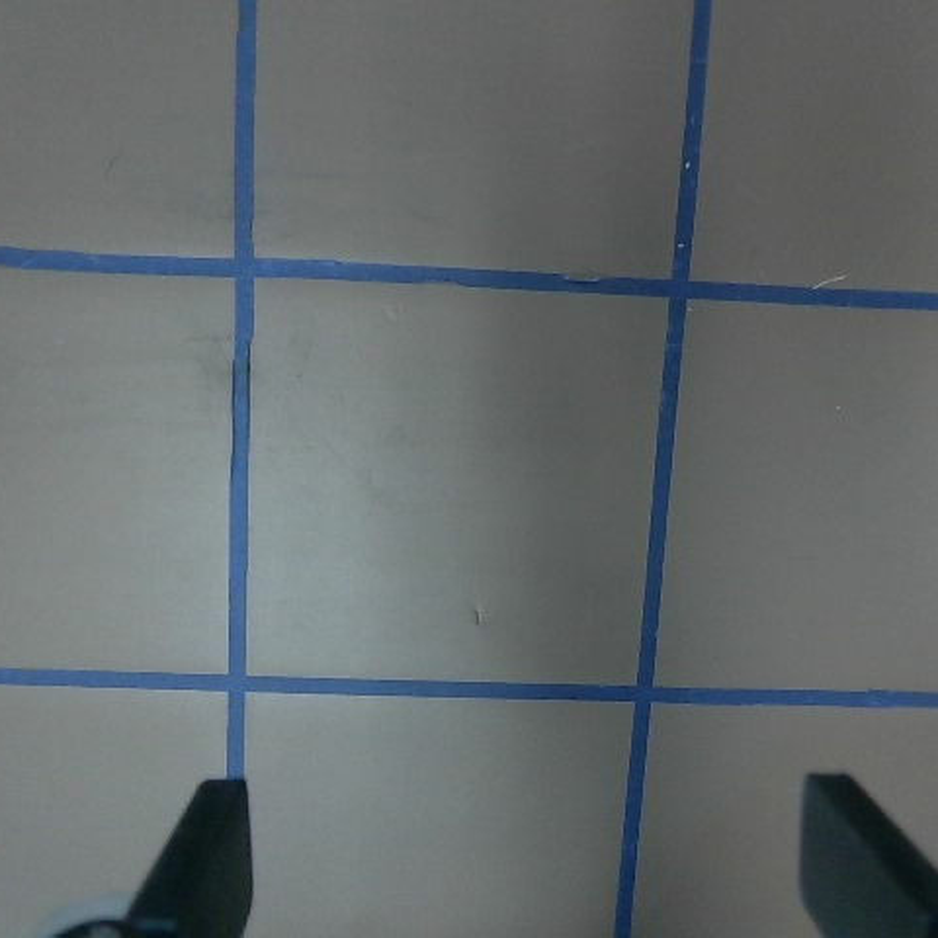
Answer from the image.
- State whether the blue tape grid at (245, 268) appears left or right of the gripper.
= left
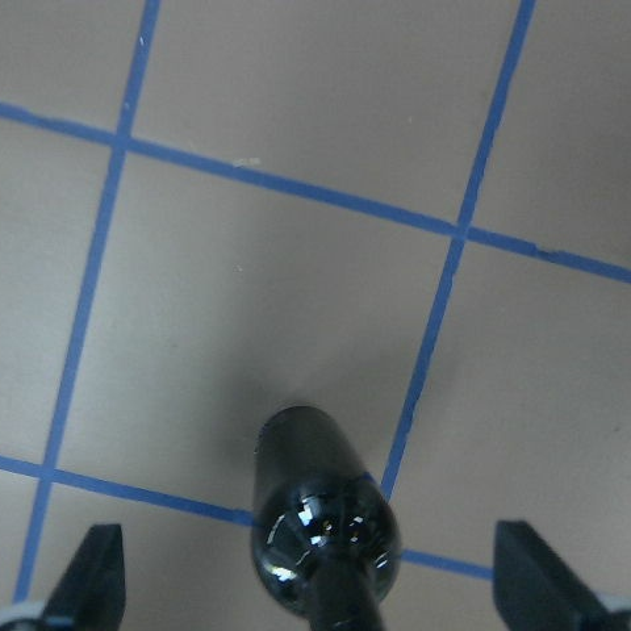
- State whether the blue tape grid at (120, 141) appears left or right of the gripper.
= left
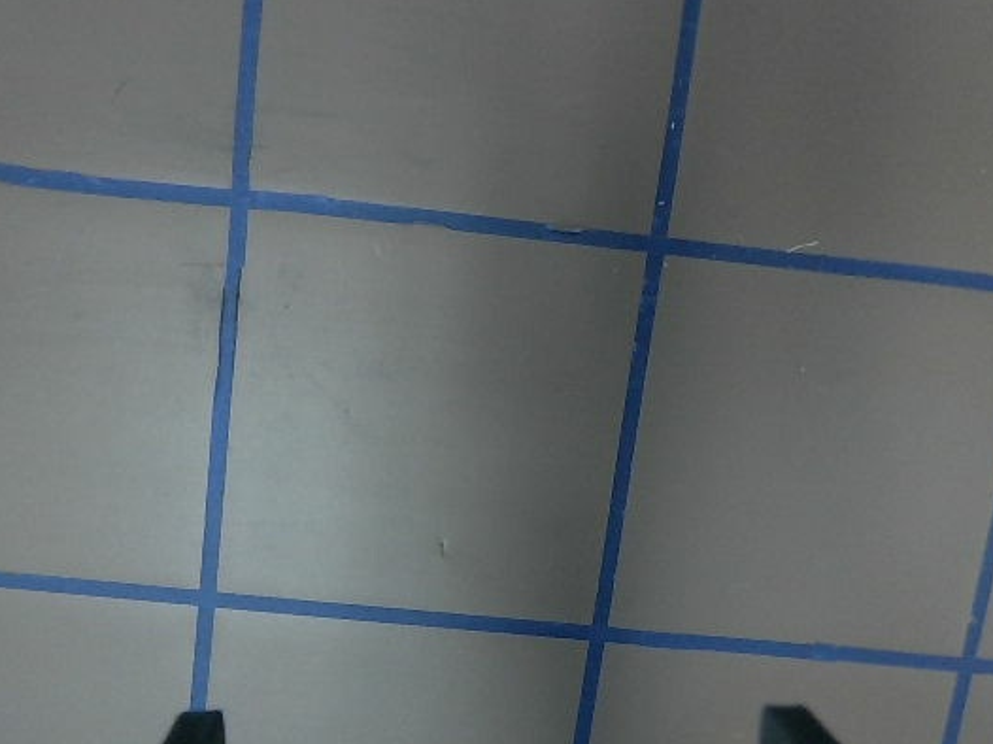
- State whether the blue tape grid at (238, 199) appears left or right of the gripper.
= left
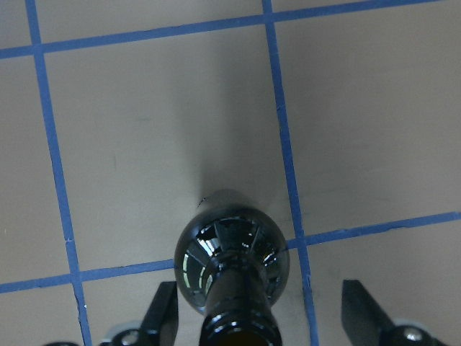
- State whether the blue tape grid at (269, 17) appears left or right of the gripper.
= right
